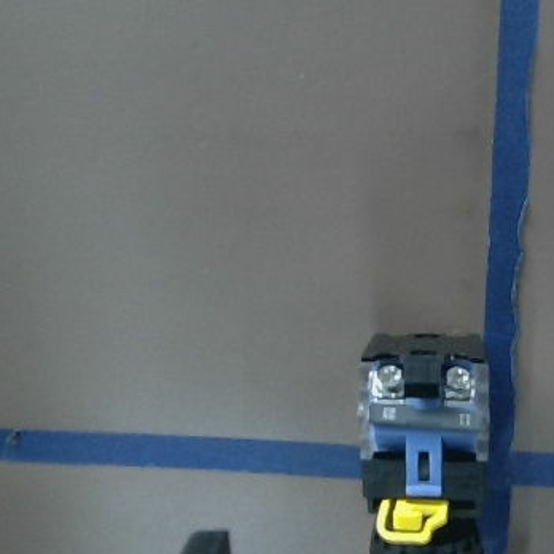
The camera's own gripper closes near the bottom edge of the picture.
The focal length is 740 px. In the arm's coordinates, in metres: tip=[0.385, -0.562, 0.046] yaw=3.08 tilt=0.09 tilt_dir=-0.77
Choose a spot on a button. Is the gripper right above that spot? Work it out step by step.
Button: at (422, 510)
Spot straight below the gripper: (439, 532)
Error right in the image: about -0.004 m
Error up in the image: about 0.005 m
Image right, in the arm's axes = (cos(yaw), sin(yaw)) = (cos(3.08), sin(3.08)) = (-0.998, 0.062)
Image up, in the arm's axes = (-sin(yaw), cos(yaw)) = (-0.062, -0.998)
Move = error right * image right + error up * image up = -0.004 * (-0.998, 0.062) + 0.005 * (-0.062, -0.998) = (0.004, -0.005) m
Target = tip + move = (0.385, -0.562) + (0.004, -0.005) = (0.389, -0.567) m
Distance to move = sqrt(0.004^2 + (-0.005)^2) = 0.006 m
Lined up (within 0.02 m)? 0.006 < 0.02, so yes
